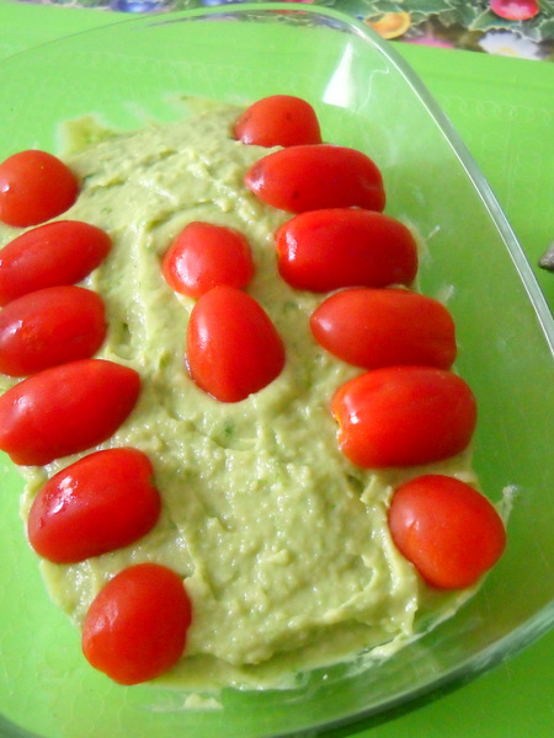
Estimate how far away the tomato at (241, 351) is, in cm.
24.8
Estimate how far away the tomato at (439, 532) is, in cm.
22.3
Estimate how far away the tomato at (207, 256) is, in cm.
26.3
